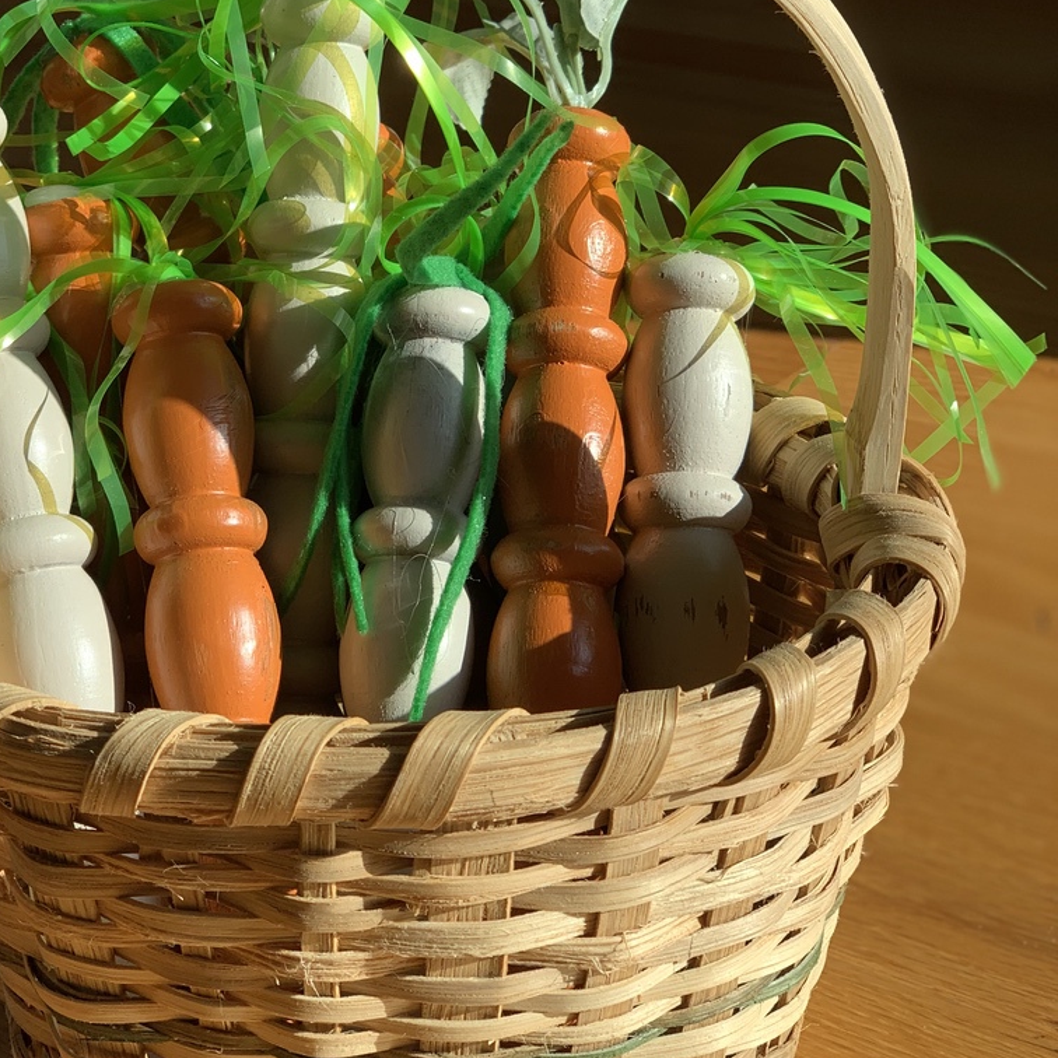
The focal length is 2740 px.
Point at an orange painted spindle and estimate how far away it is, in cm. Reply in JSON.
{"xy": [564, 438], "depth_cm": 64.6}
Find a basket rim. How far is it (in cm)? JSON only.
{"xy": [461, 741], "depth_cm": 54.8}
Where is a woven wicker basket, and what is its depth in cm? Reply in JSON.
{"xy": [449, 854], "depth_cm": 56.2}
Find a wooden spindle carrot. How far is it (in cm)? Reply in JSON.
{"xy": [304, 300], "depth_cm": 67.4}
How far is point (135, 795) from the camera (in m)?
0.553
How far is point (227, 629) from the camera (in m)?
0.628
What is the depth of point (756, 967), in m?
0.614
